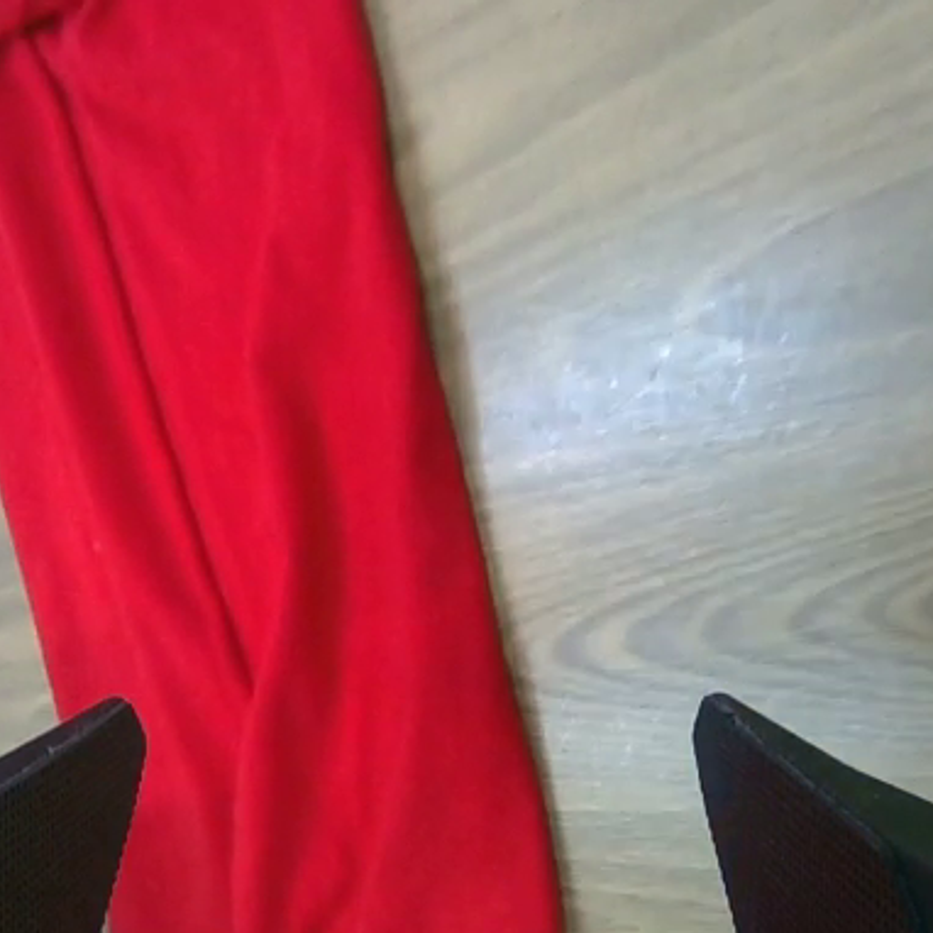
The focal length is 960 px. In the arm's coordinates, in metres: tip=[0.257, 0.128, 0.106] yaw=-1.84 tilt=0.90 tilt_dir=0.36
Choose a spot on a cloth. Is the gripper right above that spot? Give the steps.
Cloth: at (164, 225)
Where the gripper would land: (669, 610)
Gap right in the picture ~ -0.160 m
Gap up in the picture ~ 0.104 m
Picture right, in the arm's axes = (cos(yaw), sin(yaw)) = (cos(-1.84), sin(-1.84)) = (-0.266, -0.964)
Picture up, in the arm's axes = (-sin(yaw), cos(yaw)) = (0.964, -0.266)
Move = gap right * picture right + gap up * picture up = -0.160 * (-0.266, -0.964) + 0.104 * (0.964, -0.266) = (0.143, 0.127) m
New position = tip + move = (0.257, 0.128) + (0.143, 0.127) = (0.400, 0.255) m
Length of the move = sqrt(0.143**2 + 0.127**2) = 0.191 m
Lined up (within 0.02 m)? 0.191 >= 0.02, so no
